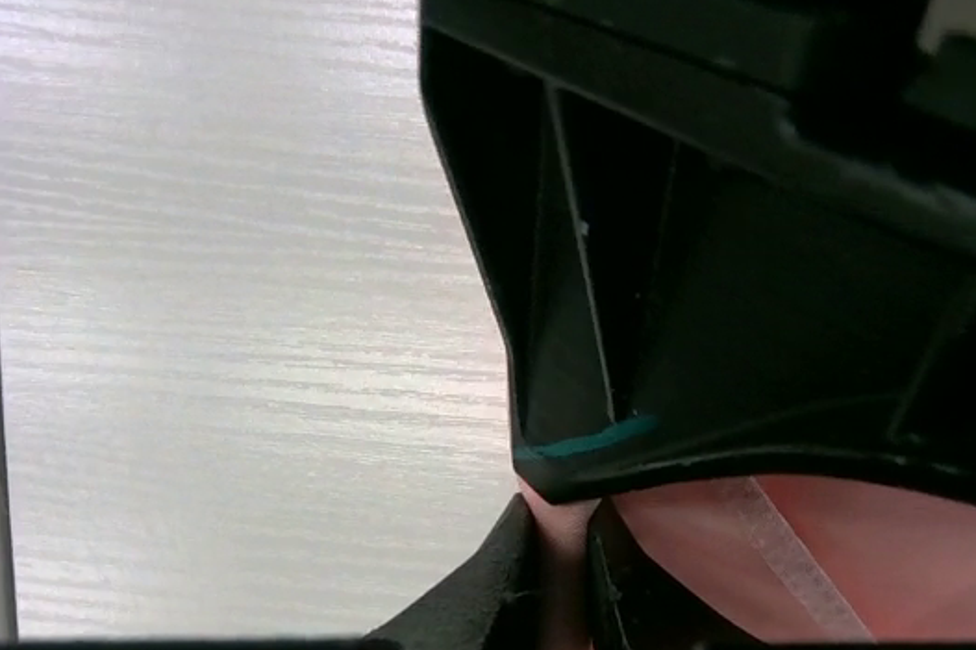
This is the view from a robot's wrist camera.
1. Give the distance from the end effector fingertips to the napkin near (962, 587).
about 87 millimeters
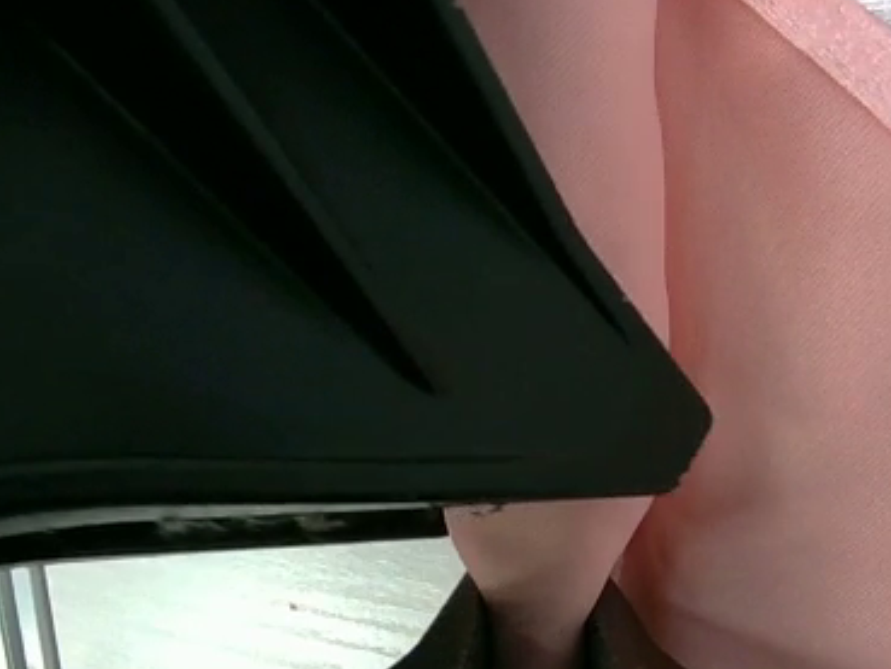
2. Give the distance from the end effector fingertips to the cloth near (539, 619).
about 21 millimeters
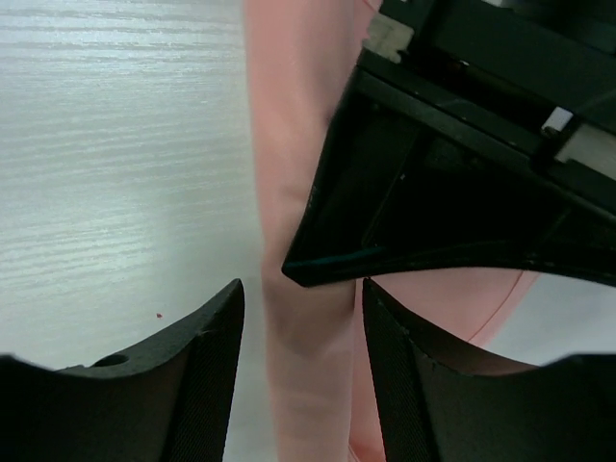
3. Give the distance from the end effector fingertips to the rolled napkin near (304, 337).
about 35 millimeters
